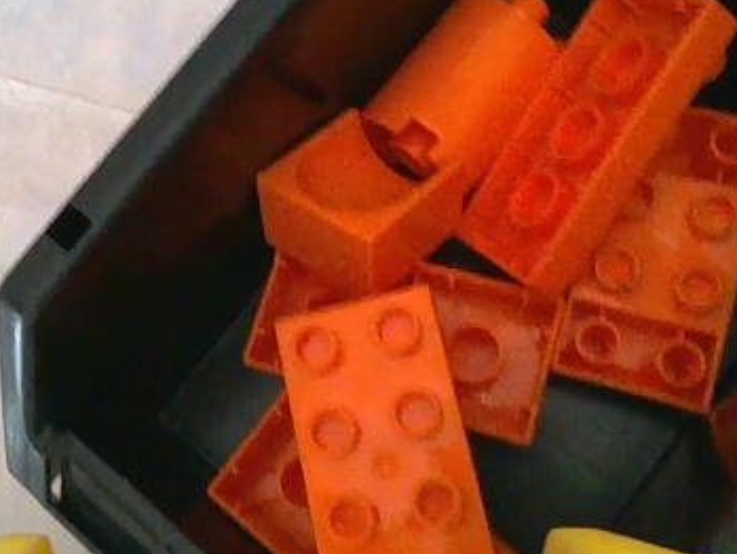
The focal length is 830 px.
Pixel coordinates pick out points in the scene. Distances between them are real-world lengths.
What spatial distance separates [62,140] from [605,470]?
0.168 metres

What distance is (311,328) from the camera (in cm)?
15.8

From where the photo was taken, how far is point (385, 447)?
0.507ft

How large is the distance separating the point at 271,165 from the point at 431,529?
7.8cm

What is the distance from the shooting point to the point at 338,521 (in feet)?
0.505

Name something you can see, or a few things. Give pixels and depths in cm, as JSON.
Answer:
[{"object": "black bin", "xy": [241, 49], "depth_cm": 14.0}]

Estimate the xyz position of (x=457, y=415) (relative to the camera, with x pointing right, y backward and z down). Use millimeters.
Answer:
(16, -154, 25)

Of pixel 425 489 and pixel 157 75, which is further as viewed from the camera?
pixel 157 75

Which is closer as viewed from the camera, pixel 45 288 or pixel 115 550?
pixel 45 288

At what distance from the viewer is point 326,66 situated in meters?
0.164

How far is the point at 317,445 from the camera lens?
0.154 meters

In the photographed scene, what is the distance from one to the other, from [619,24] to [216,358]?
119 millimetres

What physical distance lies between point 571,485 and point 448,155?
78 mm

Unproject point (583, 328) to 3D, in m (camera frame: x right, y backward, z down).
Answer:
(0.044, -0.177, 0.011)

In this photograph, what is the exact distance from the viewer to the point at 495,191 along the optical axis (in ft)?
0.575

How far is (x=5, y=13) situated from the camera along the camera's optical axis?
0.805 feet

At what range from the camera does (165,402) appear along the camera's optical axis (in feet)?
0.669

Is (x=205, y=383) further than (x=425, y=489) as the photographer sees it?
Yes
